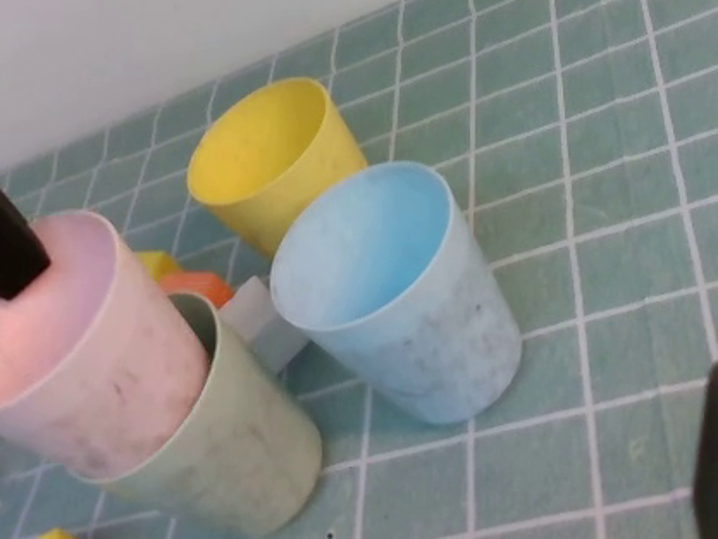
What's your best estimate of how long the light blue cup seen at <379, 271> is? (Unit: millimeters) 104 mm.
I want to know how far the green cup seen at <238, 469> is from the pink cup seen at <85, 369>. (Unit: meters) 0.088 m.
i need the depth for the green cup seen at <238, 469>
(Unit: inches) 15.6 in.
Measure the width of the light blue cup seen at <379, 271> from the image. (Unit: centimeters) 7.0 cm.
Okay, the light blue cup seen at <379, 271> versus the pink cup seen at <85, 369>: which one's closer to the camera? The pink cup.
